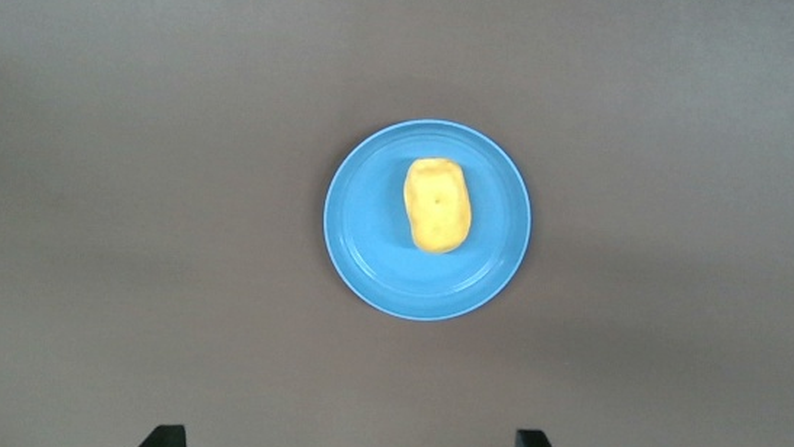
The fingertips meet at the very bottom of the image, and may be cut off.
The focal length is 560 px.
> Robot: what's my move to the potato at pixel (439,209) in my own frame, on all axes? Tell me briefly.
Move the gripper 5.5cm right, 4.5cm up and 34.6cm forward.
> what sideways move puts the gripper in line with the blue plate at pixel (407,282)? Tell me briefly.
2.9cm right, more or less.
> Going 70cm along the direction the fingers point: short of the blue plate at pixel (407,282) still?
No
